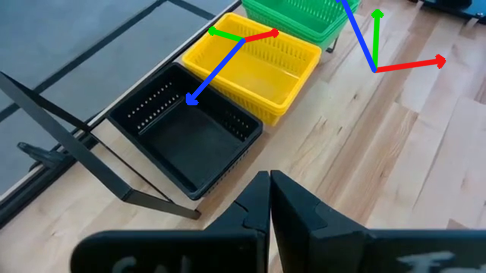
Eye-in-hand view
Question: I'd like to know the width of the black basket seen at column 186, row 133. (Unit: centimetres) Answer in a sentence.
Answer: The width of the black basket seen at column 186, row 133 is 11.5 centimetres.

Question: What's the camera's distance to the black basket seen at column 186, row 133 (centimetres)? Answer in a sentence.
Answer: The estimated depth of the black basket seen at column 186, row 133 from the camera is 34.8 centimetres.

